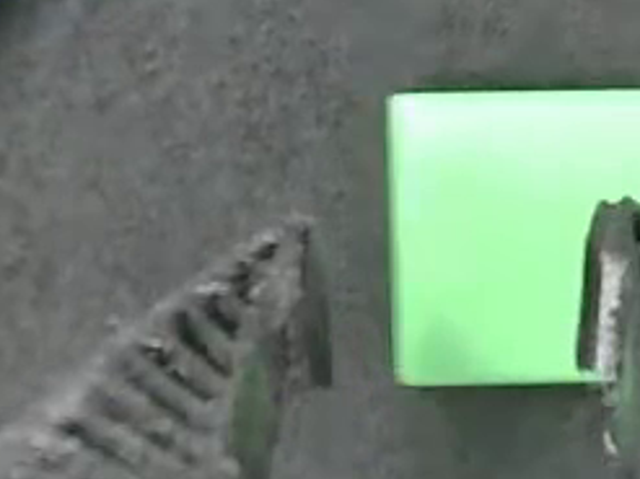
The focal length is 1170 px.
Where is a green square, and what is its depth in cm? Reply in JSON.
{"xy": [501, 174], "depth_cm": 14.4}
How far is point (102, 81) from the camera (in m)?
0.152
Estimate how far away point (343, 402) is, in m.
0.149
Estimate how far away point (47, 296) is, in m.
0.150
